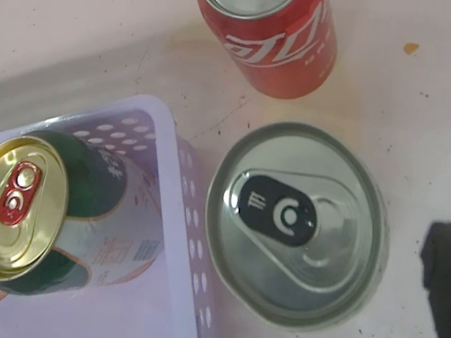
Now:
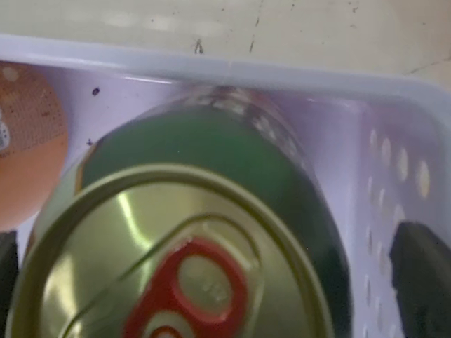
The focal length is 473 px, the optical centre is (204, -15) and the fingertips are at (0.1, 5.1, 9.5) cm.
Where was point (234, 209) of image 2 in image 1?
[36, 147]
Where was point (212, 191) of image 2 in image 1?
[30, 144]
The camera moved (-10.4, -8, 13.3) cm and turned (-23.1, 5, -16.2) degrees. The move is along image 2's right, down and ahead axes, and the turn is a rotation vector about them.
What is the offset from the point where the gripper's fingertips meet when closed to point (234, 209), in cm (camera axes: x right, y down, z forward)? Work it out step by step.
Same point in image 1: (36, 147)
Lens distortion: small
With the camera's turn undone = (36, 147) rotated by (23.1, -5, 16.2) degrees = (-18, -104)
Disparity in y = -104 - 209 = -313 px
Pixels from centre = -104 - (-15) = -89 px
Depth = (focal length * move down - pixels from centre * move ahead) / disparity = (473 * (-8) - (-89) * 13.3) / (-313) = (-3784 - (-1183.7)) / (-313) = -2600.3 / (-313) = 8.3 cm
Right of the camera: about 0.5 cm
Down from the camera: about 3.7 cm
From the fingertips = (right, down, depth) - fingertips = (0.5, 3.7, 8.3) - (0.1, 5.1, 9.5) = (0.4, -1.4, -1.2) cm
Between the fingers? maybe
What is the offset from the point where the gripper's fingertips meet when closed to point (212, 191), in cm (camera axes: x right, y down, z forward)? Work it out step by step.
Same point in image 1: (30, 144)
Lens distortion: small
With the camera's turn undone = (30, 144) rotated by (23.1, -5, 16.2) degrees = (-24, -108)
Disparity in y = -108 - 191 = -299 px
Pixels from centre = -108 - (-15) = -93 px
Depth = (focal length * move down - pixels from centre * move ahead) / disparity = (473 * (-8) - (-93) * 13.3) / (-299) = (-3784 - (-1236.9)) / (-299) = -2547.1 / (-299) = 8.5 cm
Right of the camera: about 0.1 cm
Down from the camera: about 3.4 cm
From the fingertips = (right, down, depth) - fingertips = (0.1, 3.4, 8.5) - (0.1, 5.1, 9.5) = (0.0, -1.7, -1.0) cm
Between the fingers? no
